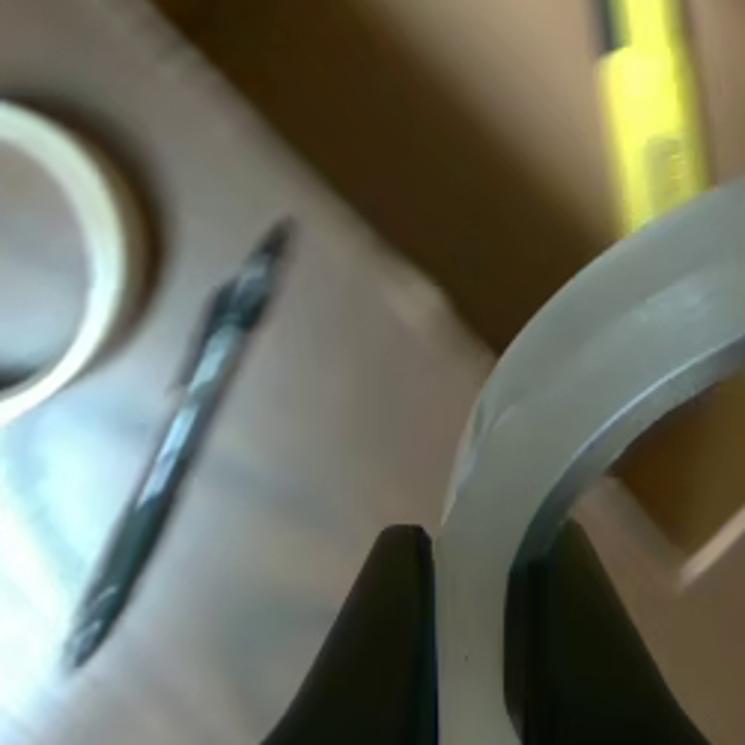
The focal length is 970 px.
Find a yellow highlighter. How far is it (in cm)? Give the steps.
Location: (648, 84)
Edges: (599, 85), (694, 71)
Span in the image = sqrt((694 - 599)^2 + (85 - 71)^2) = 96 px
Actual span: about 2.9 cm
Depth = focal length * actual span / span in the image = 970 * 2.9 / 96 = 29.3 cm
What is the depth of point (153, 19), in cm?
27.0
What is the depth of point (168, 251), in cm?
29.1
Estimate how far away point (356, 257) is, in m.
0.295
